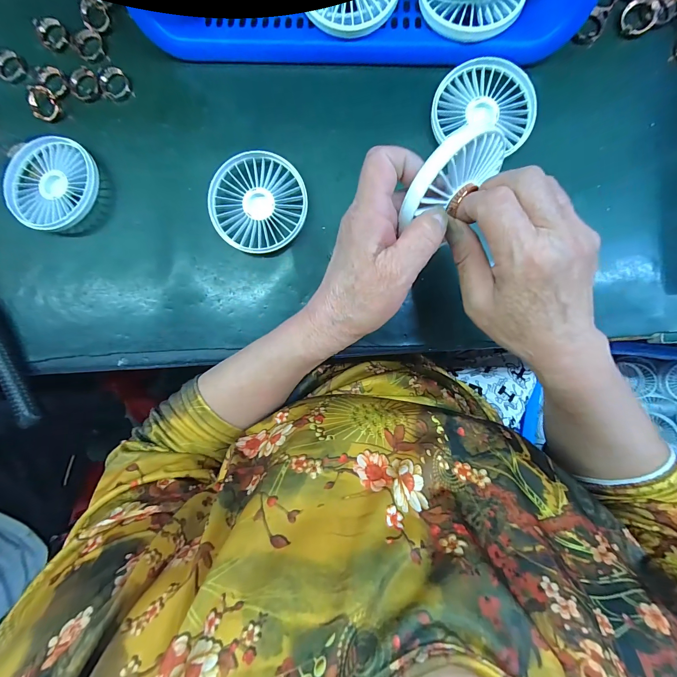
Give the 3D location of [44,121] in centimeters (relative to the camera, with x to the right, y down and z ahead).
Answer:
(-29.3, -21.6, 32.0)

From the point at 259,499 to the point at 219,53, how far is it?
0.385 meters

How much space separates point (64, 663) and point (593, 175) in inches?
17.98

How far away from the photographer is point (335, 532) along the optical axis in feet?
0.529

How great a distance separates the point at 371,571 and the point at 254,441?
0.391ft

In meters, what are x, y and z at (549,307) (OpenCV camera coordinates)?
(0.122, -0.018, 0.186)

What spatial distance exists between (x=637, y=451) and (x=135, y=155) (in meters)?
0.500

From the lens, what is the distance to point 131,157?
1.025 ft

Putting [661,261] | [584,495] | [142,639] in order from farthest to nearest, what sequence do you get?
[661,261], [584,495], [142,639]

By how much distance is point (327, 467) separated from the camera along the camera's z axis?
0.191 m

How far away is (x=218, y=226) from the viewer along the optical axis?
0.298 meters

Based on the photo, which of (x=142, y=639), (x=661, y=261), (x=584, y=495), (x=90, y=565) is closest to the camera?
(x=142, y=639)

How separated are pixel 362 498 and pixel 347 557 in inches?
1.26

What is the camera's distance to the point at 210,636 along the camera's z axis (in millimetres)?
124

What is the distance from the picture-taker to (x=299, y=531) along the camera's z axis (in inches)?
6.35

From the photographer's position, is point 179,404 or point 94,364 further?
point 94,364

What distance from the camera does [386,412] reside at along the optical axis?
0.233 m

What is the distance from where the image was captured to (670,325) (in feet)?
0.939

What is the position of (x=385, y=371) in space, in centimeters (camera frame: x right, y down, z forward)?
(4.9, 3.5, 34.1)

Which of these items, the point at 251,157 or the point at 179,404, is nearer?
the point at 179,404

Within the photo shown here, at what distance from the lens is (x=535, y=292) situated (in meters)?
0.181

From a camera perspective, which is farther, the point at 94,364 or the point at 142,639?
the point at 94,364

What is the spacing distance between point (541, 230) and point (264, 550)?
216 millimetres
